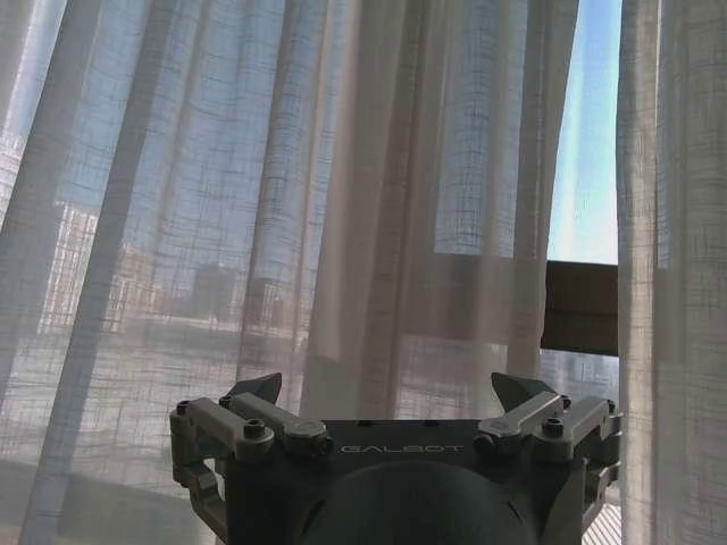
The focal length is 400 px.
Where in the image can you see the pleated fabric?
[285,204]

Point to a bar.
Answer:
[582, 308]

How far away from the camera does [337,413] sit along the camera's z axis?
568 millimetres
